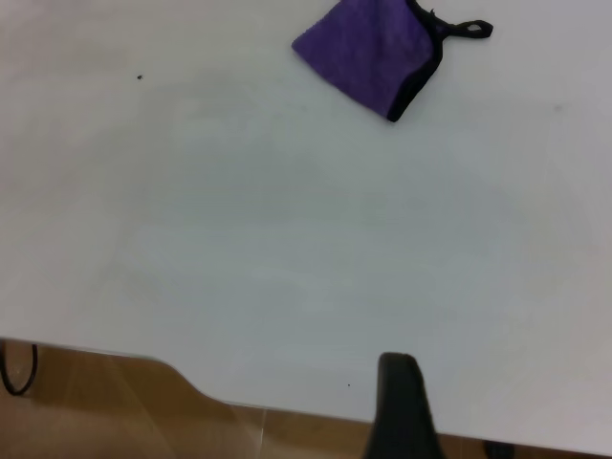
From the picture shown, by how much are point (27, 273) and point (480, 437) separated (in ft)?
1.217

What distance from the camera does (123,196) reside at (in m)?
0.491

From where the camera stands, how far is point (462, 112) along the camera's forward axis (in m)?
0.516

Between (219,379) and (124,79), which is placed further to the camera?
(124,79)

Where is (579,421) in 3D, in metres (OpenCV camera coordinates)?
(0.203, 0.137, 0.429)

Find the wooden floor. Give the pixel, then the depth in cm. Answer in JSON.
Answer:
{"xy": [115, 402], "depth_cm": 77.6}

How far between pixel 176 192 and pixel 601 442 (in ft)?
1.243

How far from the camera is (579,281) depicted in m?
0.464

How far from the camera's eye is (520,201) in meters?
0.487

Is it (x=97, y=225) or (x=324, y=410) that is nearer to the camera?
(x=324, y=410)

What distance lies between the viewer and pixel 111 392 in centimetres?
77.8

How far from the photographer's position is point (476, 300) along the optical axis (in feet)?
1.506

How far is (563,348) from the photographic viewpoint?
446mm

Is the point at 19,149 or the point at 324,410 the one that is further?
the point at 19,149

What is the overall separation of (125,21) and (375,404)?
0.534 meters

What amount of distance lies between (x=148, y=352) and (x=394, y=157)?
0.258 m

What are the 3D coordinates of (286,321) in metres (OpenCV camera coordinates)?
(-0.011, 0.068, 0.455)

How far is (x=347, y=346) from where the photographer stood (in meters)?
0.448
